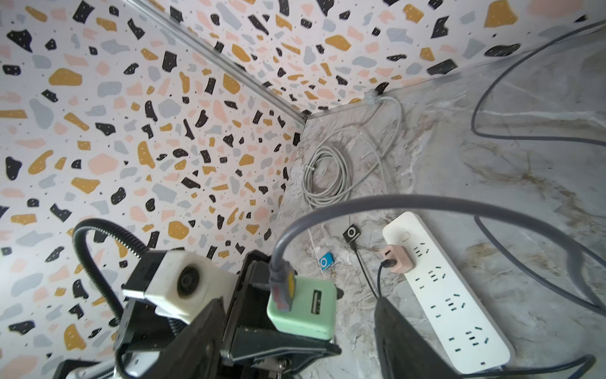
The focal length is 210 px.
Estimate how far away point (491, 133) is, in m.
0.374
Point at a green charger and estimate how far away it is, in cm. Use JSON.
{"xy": [310, 320], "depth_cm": 11.3}
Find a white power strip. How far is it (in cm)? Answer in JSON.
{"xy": [476, 345], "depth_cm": 28.8}
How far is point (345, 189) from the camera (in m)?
0.581
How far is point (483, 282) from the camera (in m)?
0.323
